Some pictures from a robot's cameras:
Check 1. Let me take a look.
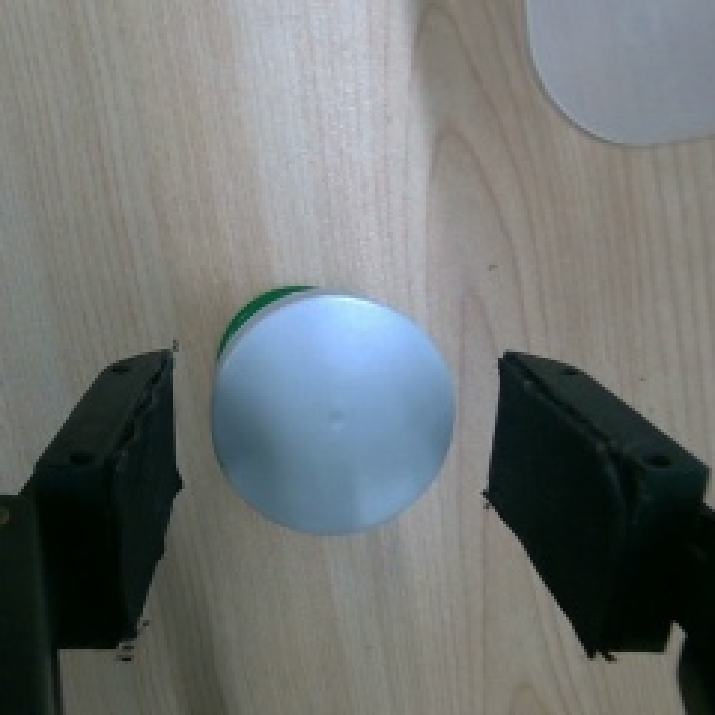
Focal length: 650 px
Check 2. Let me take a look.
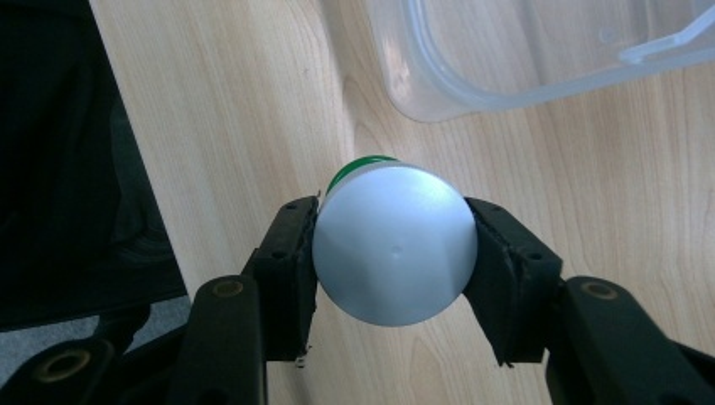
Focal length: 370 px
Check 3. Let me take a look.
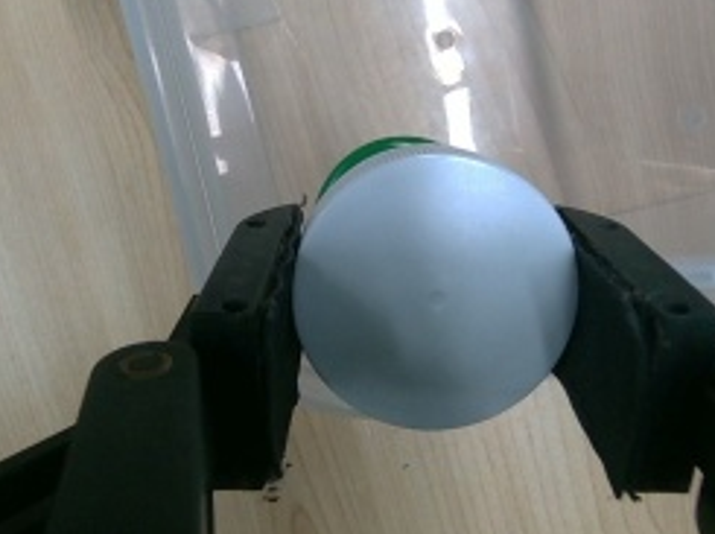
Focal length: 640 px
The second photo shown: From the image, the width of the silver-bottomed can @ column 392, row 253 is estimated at 4.0 centimeters.
